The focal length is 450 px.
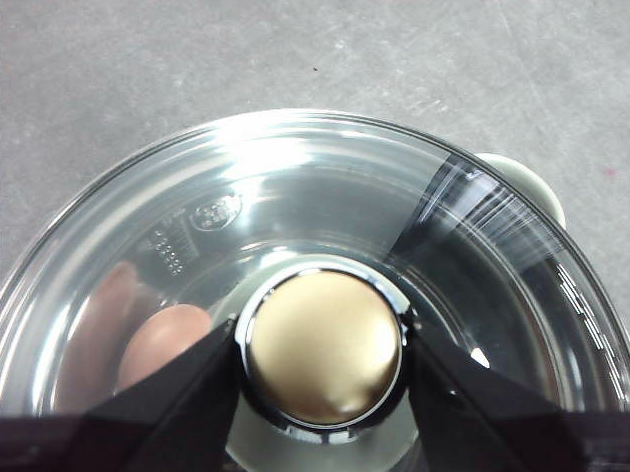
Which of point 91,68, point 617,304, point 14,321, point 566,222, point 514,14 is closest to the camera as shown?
point 14,321

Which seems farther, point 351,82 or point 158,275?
point 351,82

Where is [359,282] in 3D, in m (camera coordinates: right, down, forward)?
(0.011, 0.012, 0.113)

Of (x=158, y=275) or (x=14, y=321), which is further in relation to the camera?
(x=158, y=275)

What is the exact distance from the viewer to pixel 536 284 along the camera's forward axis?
0.173 metres

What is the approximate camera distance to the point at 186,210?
183 millimetres

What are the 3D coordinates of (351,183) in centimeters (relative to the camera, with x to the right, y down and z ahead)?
(1.5, -2.2, 18.9)

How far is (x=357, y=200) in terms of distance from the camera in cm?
19.1

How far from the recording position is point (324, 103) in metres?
0.414

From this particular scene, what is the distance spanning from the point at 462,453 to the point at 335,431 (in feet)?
0.094

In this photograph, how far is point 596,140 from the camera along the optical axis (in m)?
0.414

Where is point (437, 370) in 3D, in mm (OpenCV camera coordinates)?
(26, 28, 96)

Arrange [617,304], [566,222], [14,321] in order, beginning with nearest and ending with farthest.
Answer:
[14,321]
[617,304]
[566,222]

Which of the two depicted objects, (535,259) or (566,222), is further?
(566,222)

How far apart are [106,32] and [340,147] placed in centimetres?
35.9

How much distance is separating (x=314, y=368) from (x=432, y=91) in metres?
0.381

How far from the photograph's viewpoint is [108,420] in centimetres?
6.2

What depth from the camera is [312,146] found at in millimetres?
186

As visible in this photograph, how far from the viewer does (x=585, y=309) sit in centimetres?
16.5

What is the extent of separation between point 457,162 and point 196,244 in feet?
0.366

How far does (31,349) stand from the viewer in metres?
0.159

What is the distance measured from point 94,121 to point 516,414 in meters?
0.404

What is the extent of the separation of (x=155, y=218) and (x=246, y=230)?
0.036 m
